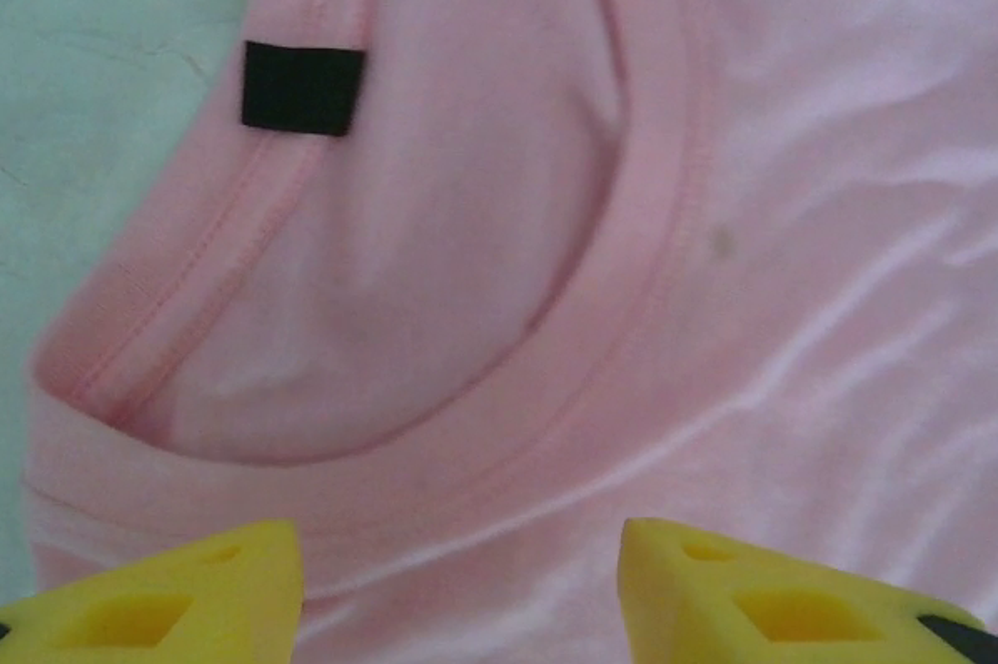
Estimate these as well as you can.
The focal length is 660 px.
**If the collar were nudged slightly rightward in the image, would it get farther sideways from the black tag at 302,87?
A) yes
B) no**
A

**If the black tag at 302,87 is handed over to where the collar sits, which way does it travel in the image, right or left?
A) right
B) left**
A

**If you pan a magnifier downward starting at the photo's top edge, which of the collar or the black tag at 302,87 does it pass over first?
A) the collar
B) the black tag**
B

